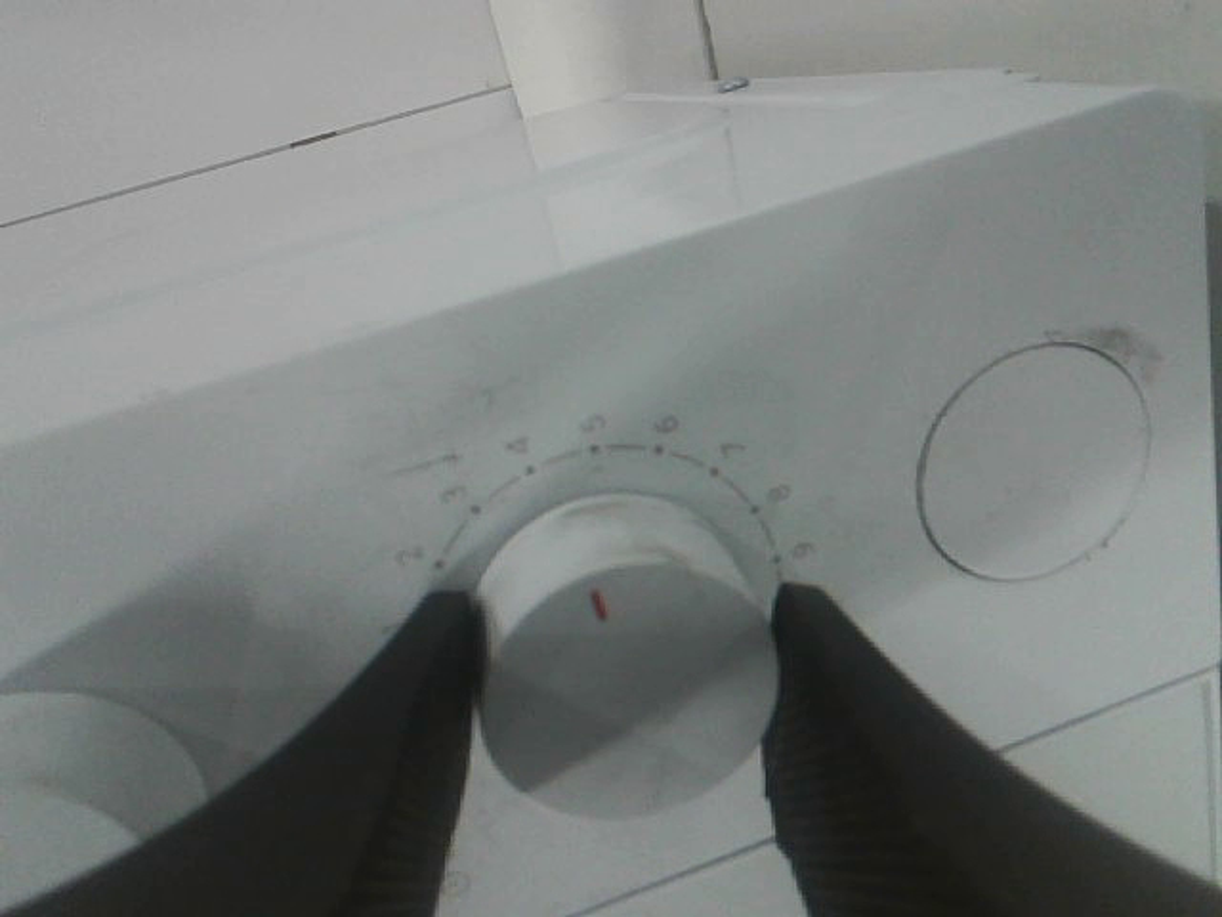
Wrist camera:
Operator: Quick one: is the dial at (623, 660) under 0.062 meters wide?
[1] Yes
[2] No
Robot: [1] Yes
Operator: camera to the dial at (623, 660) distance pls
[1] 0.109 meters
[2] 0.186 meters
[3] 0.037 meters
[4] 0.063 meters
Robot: [1] 0.109 meters
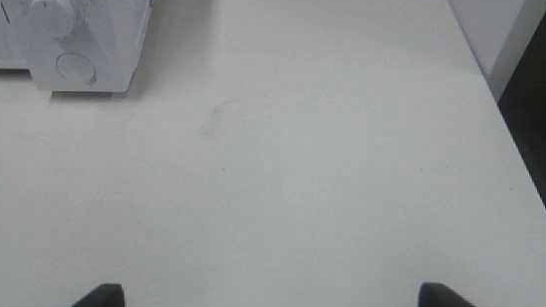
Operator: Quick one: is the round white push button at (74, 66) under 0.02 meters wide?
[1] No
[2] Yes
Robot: [1] No
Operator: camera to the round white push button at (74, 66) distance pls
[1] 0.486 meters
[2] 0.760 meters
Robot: [1] 0.486 meters
